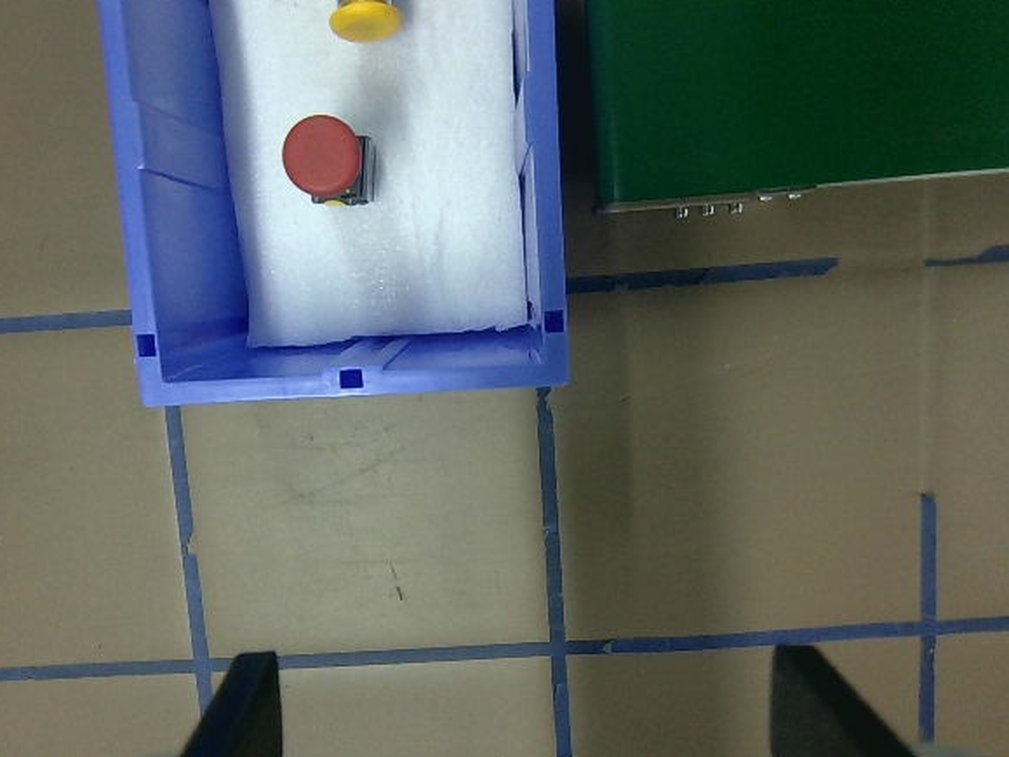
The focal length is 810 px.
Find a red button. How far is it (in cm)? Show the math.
Location: (322, 159)
Edge pixels: (321, 115), (321, 197)
Apparent size = 197 - 115 = 82 px
True size ≈ 3.9 cm
Depth = focal length * true size / apparent size = 810 * 3.9 / 82 = 38.5 cm
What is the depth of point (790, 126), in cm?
43.1
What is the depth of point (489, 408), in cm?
52.4
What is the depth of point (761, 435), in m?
0.523
